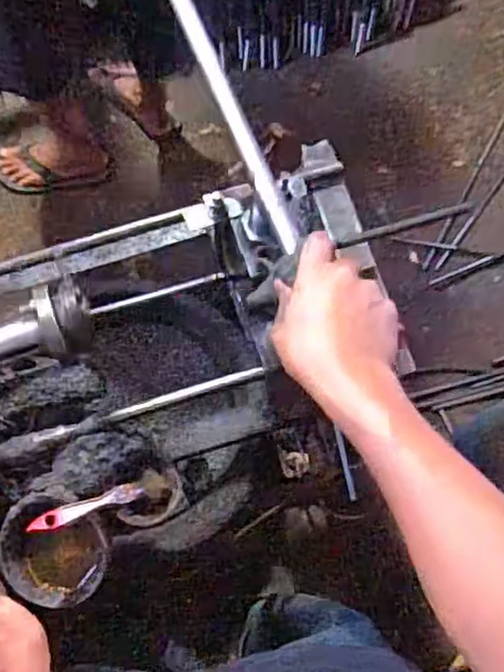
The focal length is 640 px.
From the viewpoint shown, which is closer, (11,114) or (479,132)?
(11,114)

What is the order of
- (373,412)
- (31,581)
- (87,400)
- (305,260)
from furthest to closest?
1. (87,400)
2. (31,581)
3. (305,260)
4. (373,412)

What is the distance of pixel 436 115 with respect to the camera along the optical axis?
62.95 inches

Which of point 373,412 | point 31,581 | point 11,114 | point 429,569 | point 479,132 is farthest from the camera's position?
point 479,132

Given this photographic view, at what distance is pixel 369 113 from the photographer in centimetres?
166.0

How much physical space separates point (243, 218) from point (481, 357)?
3.365 ft

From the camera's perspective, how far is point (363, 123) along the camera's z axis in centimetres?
166.3

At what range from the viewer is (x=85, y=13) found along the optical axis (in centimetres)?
142.9

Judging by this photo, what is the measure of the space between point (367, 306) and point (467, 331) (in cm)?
108.9

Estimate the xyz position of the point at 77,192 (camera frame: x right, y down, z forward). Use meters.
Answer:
(-0.409, -0.330, 1.515)

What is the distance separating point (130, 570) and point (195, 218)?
64.5 cm

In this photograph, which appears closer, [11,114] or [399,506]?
[399,506]

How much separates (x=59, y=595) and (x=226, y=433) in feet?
0.886

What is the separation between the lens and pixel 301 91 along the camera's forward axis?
1670 mm

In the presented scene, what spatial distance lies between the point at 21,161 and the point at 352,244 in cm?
103.1

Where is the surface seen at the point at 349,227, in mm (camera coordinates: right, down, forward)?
(112, -124, 771)

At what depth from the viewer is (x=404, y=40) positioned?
1658 millimetres

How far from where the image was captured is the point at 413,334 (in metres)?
1.524

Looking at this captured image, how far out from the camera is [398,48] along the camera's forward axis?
1658 millimetres

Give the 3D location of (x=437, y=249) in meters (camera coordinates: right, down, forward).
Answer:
(0.420, -0.192, 1.516)

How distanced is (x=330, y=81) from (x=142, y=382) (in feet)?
3.659

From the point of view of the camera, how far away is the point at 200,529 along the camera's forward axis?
3.563 ft
